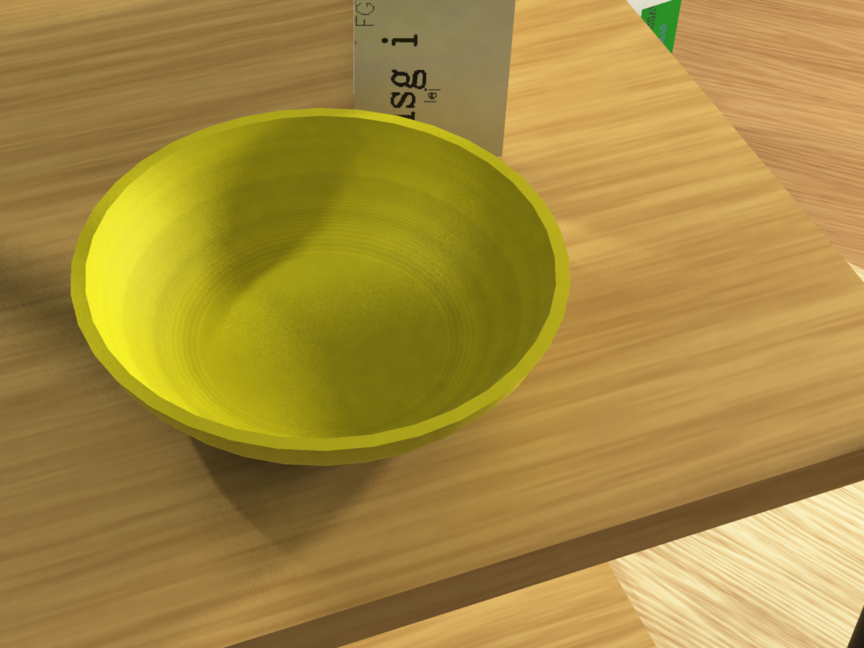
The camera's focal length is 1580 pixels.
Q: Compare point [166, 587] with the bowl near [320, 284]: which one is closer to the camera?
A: point [166, 587]
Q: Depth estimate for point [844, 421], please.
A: 34.3 centimetres
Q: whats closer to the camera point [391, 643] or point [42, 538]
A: point [42, 538]
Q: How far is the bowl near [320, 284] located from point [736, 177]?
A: 11.3 centimetres
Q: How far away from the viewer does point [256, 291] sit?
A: 35.8 centimetres
